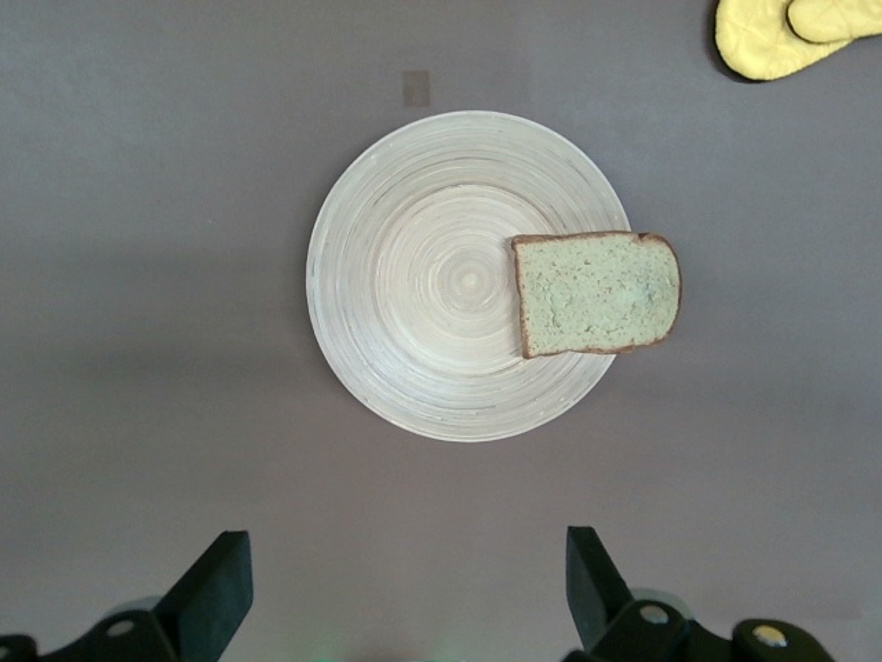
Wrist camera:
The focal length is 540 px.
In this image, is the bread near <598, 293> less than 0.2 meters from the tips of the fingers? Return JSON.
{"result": false}
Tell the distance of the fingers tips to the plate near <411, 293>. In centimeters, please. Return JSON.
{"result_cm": 36.5}
